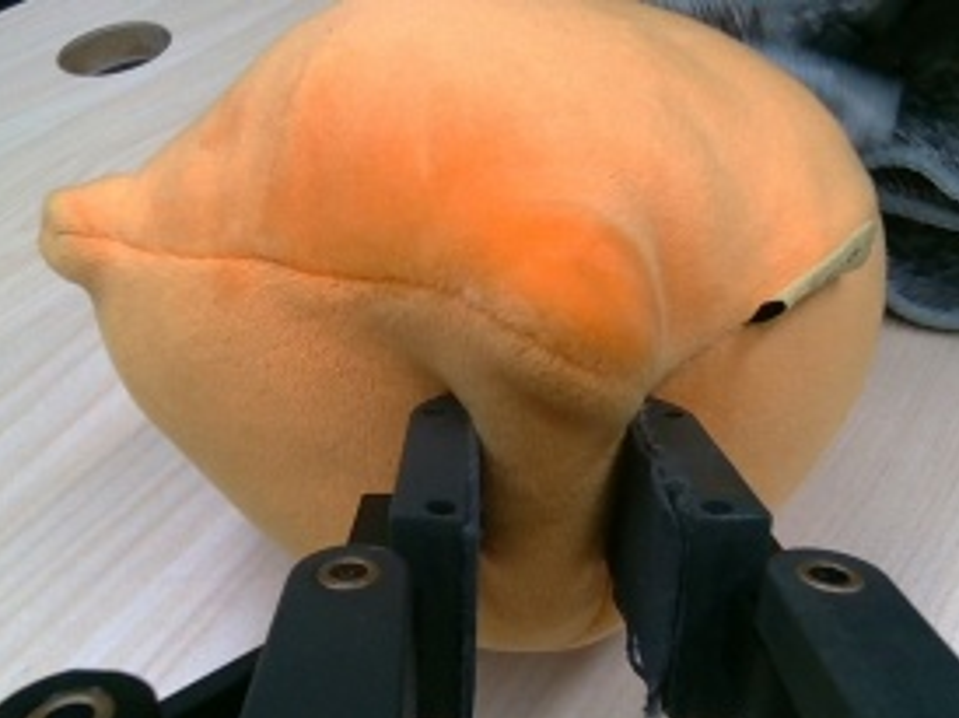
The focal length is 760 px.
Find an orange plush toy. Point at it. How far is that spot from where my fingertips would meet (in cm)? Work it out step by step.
Where the fingertips would meet: pixel (548, 471), depth: about 11.4 cm
Orange plush toy: pixel (474, 299), depth: about 8.7 cm
Forward = object depth - fingertip depth = 8.7 - 11.4 = -2.7 cm
Right of the fingertips: about -1.1 cm
Down from the fingertips: about -2.1 cm
Total distance = sqrt(forward^2 + right^2 + down^2) = sqrt((-2.7)^2 + (-1.1)^2 + (-2.1)^2) = 3.6 cm
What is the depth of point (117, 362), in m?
0.124
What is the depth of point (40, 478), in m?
0.192
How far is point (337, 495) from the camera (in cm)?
11.2
